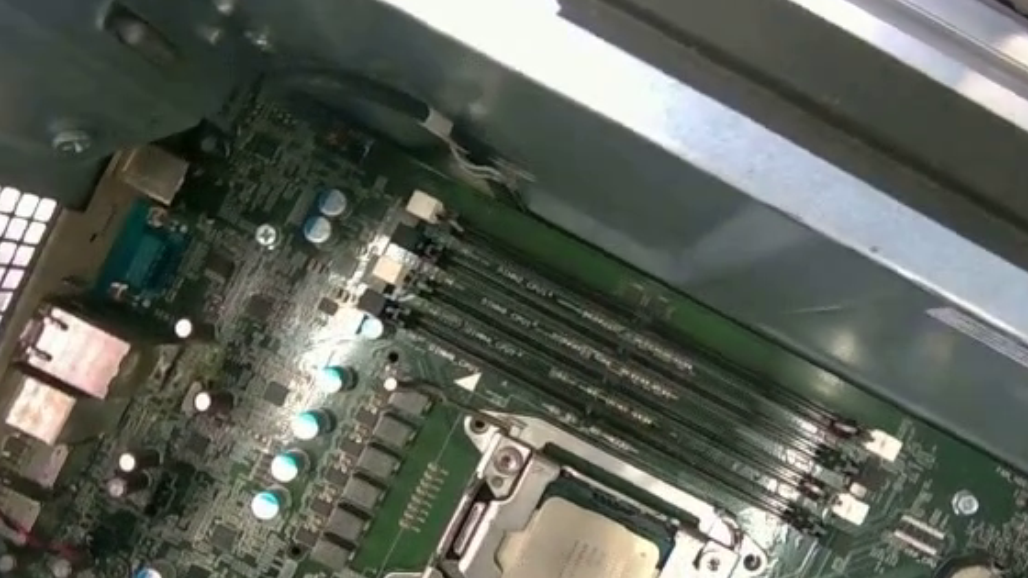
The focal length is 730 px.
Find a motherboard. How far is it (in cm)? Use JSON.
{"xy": [351, 421], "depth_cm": 22.3}
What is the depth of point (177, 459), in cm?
22.1
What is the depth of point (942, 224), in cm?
7.4
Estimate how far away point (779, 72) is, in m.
0.072
